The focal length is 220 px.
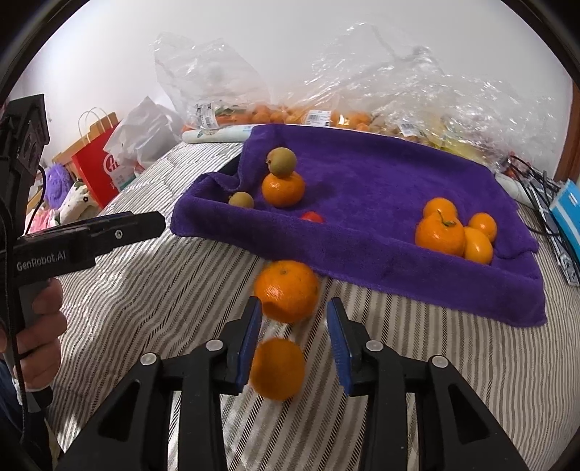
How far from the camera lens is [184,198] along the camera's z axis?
0.20m

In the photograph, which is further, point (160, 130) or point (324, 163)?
point (160, 130)

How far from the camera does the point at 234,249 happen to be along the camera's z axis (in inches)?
7.75

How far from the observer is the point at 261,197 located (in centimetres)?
23.4

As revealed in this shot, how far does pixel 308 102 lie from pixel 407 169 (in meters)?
0.24

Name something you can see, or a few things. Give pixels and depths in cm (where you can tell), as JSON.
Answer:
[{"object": "smaller brown fruit", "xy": [240, 199], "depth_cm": 20.5}, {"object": "purple towel", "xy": [362, 174], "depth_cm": 25.6}, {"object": "blurred orange", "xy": [286, 290], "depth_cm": 13.0}, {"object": "small red fruit", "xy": [311, 216]}, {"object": "red paper bag", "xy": [97, 167]}]

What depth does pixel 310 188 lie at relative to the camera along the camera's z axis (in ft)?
0.79

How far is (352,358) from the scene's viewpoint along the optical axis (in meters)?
0.07

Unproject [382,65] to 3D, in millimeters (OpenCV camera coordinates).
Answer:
(157, -325, 276)

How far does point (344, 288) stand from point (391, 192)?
0.14m

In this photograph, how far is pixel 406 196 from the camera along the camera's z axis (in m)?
0.22

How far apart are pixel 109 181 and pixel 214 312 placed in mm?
735

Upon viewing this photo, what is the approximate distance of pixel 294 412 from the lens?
0.10 metres

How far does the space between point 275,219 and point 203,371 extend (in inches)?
4.66

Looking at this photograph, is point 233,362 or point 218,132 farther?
point 218,132

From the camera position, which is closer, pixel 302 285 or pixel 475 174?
pixel 302 285

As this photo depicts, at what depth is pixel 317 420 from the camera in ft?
0.32

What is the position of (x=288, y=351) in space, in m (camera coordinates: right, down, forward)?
(-0.003, 0.055, 0.109)
